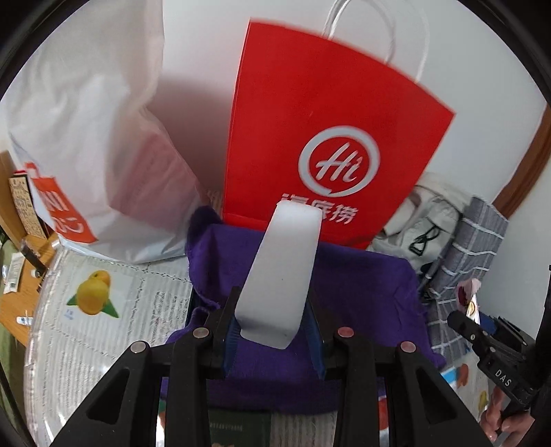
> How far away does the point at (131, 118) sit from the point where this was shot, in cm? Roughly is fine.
~11 cm
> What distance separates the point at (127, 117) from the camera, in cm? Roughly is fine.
~10 cm
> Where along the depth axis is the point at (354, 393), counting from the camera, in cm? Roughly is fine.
~5 cm
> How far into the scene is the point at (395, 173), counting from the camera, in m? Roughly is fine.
~0.20 m
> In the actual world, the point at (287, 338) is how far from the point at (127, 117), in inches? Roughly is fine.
~7 in
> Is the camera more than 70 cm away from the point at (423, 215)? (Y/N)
N
